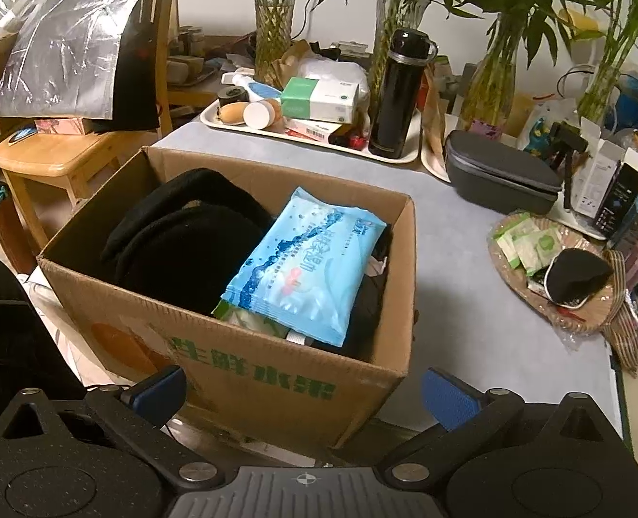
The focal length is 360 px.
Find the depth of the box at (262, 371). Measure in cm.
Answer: 21.3 cm, roughly.
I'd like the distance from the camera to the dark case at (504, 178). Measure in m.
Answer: The camera is 0.519 m from the dark case at (504, 178).
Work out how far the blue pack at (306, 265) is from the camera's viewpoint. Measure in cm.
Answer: Depth: 24.2 cm.
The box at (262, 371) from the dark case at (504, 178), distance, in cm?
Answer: About 49.3 cm apart.
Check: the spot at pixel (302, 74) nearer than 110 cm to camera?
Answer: Yes.
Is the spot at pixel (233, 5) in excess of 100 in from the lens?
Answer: No.
